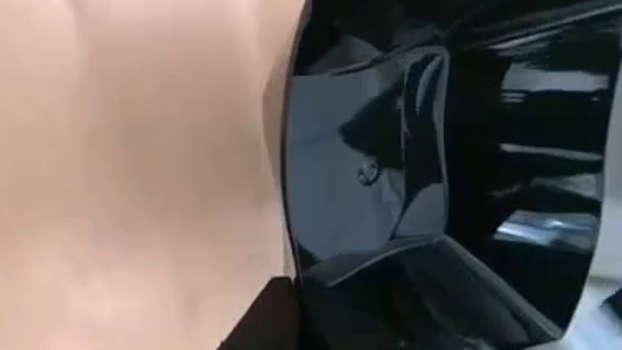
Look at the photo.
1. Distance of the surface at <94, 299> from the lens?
5.4 in
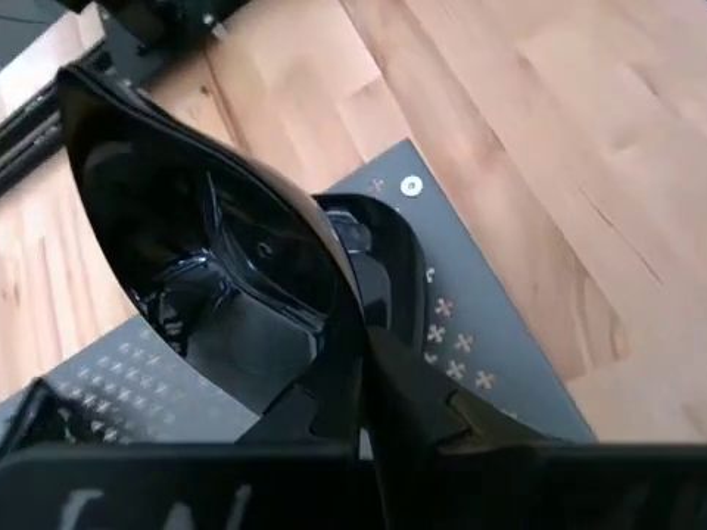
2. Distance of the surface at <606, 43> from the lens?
13.8 in
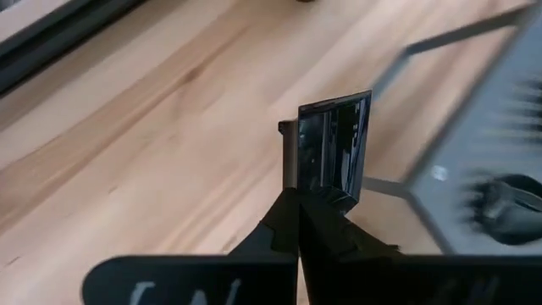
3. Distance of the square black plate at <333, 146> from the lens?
4.9 in
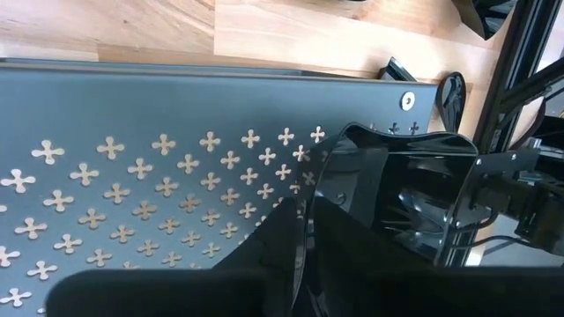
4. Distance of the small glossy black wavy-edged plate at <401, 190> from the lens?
5.5 in
